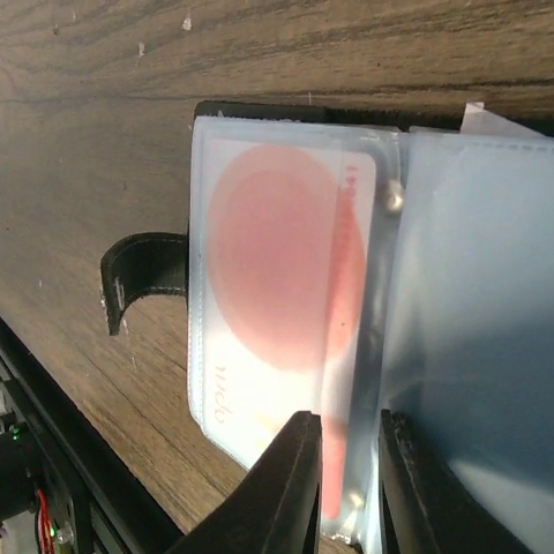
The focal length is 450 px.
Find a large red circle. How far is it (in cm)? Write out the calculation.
Pixel: (285, 276)
Opposite edges: (286, 147), (286, 368)
Apparent size = 368 - 147 = 221 px
Real size ≈ 5.1 cm
Depth = focal length * real size / apparent size = 450 * 5.1 / 221 = 10.4 cm
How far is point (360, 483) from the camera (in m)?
0.100
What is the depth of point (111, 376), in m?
0.230
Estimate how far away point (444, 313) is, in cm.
7.7
